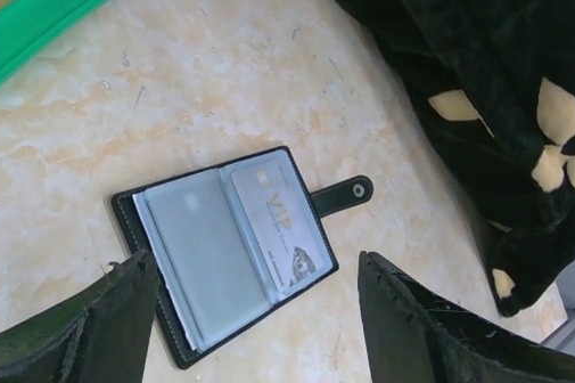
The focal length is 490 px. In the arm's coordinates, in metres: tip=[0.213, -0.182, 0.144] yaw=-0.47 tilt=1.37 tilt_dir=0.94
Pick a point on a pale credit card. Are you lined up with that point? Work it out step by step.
Pale credit card: at (273, 201)
Where the gripper would land if lowered straight down: (87, 330)
Error right in the image ≈ 0.113 m
Error up in the image ≈ 0.100 m
Image right, in the arm's axes = (cos(yaw), sin(yaw)) = (cos(-0.47), sin(-0.47)) = (0.892, -0.453)
Image up, in the arm's axes = (-sin(yaw), cos(yaw)) = (0.453, 0.892)
Move = error right × image right + error up × image up = 0.113 × (0.892, -0.453) + 0.100 × (0.453, 0.892) = (0.146, 0.038) m
Goal = tip + move = (0.213, -0.182) + (0.146, 0.038) = (0.359, -0.144) m
Distance to move = √(0.146² + 0.038²) = 0.151 m
Lined up (within 0.02 m)? 0.151 ≥ 0.02, so no
